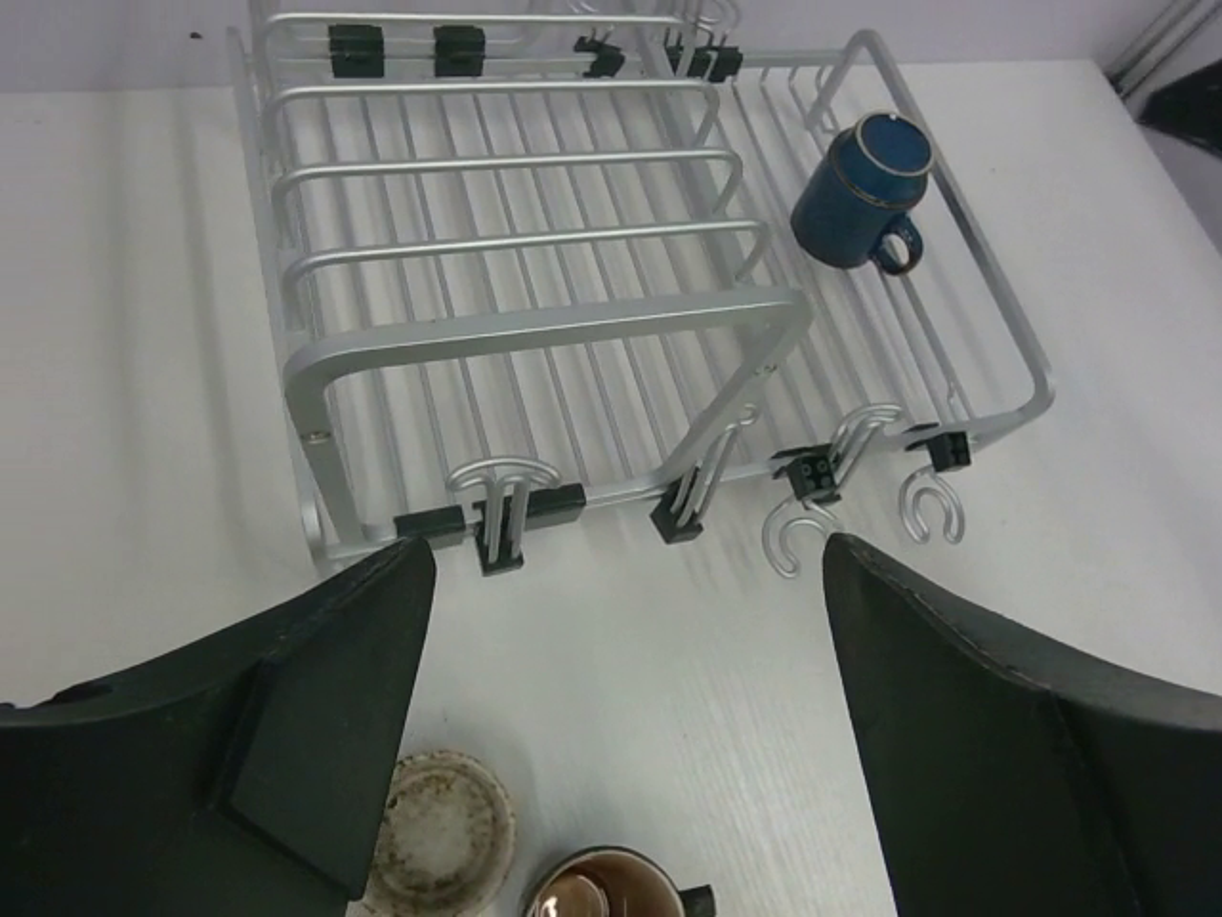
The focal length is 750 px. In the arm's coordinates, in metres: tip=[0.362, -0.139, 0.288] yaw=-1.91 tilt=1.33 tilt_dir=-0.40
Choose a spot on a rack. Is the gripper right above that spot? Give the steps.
Rack: pixel (701, 352)
Where the gripper would land: (502, 719)
Offset right in the picture ≈ 0.111 m
Offset up in the picture ≈ 0.235 m
Picture right, in the arm's axes = (cos(yaw), sin(yaw)) = (cos(-1.91), sin(-1.91)) = (-0.333, -0.943)
Picture up, in the arm's axes = (-sin(yaw), cos(yaw)) = (0.943, -0.333)
Move = offset right × picture right + offset up × picture up = 0.111 × (-0.333, -0.943) + 0.235 × (0.943, -0.333) = (0.185, -0.183) m
Goal = tip + move = (0.362, -0.139) + (0.185, -0.183) = (0.547, -0.322) m
Length of the move = √(0.185² + (-0.183)²) = 0.260 m
Lined up (within 0.02 m)? 0.260 ≥ 0.02, so no
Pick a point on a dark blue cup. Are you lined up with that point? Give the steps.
Dark blue cup: pixel (871, 176)
Where the gripper would land: (502, 719)
Offset right in the picture ≈ 0.176 m
Offset up in the picture ≈ 0.288 m
Picture right, in the arm's axes = (cos(yaw), sin(yaw)) = (cos(-1.91), sin(-1.91)) = (-0.333, -0.943)
Picture up, in the arm's axes = (-sin(yaw), cos(yaw)) = (0.943, -0.333)
Move = offset right × picture right + offset up × picture up = 0.176 × (-0.333, -0.943) + 0.288 × (0.943, -0.333) = (0.213, -0.262) m
Goal = tip + move = (0.362, -0.139) + (0.213, -0.262) = (0.575, -0.401) m
Length of the move = √(0.213² + (-0.262)²) = 0.338 m
Lined up (within 0.02 m)? 0.338 ≥ 0.02, so no
